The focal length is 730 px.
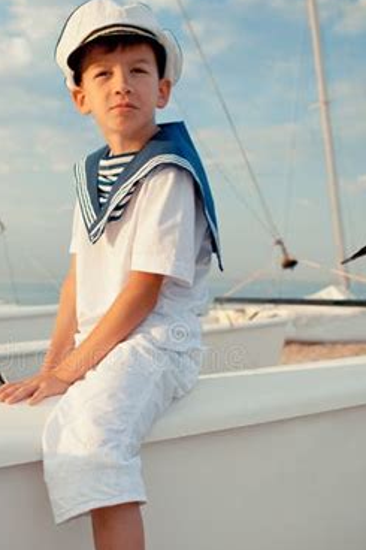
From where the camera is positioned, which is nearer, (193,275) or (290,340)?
(193,275)

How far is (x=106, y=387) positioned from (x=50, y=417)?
121mm

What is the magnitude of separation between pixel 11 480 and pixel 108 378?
0.27m

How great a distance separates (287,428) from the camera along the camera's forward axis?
161 centimetres

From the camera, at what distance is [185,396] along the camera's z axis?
1535 millimetres

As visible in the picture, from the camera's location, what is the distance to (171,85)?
1844 millimetres

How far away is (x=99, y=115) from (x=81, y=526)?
944 millimetres

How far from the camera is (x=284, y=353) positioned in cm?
943

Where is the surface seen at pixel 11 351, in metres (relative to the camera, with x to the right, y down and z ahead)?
(-0.96, 0.43, 4.01)

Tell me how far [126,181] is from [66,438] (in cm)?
62

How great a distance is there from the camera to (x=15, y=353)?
400cm

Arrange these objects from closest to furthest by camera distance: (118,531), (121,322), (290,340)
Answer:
(118,531) → (121,322) → (290,340)

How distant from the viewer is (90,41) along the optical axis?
1692 millimetres

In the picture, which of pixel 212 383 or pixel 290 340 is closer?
pixel 212 383

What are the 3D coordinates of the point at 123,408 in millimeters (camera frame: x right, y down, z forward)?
(-111, 249, 1339)

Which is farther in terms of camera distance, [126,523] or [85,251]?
[85,251]

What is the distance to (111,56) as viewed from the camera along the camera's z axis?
67.4 inches

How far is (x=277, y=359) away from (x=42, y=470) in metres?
5.08

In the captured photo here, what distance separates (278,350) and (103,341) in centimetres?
483

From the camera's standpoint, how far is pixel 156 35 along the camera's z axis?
1.71m

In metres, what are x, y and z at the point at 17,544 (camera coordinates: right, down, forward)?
(-0.30, 0.50, 1.29)

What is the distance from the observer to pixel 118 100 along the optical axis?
170 cm

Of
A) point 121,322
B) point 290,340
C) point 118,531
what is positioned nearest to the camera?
point 118,531
